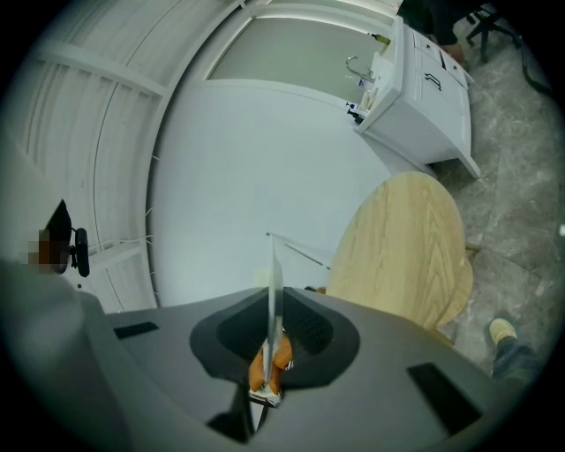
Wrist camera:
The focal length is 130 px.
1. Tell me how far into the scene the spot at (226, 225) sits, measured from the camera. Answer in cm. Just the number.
113.3
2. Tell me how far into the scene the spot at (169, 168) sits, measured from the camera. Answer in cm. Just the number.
112.9
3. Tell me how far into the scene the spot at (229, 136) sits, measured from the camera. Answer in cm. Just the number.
96.0
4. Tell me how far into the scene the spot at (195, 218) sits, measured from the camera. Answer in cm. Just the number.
118.1
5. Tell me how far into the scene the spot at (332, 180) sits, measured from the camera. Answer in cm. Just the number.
90.9
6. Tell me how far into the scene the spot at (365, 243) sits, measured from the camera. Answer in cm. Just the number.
42.5
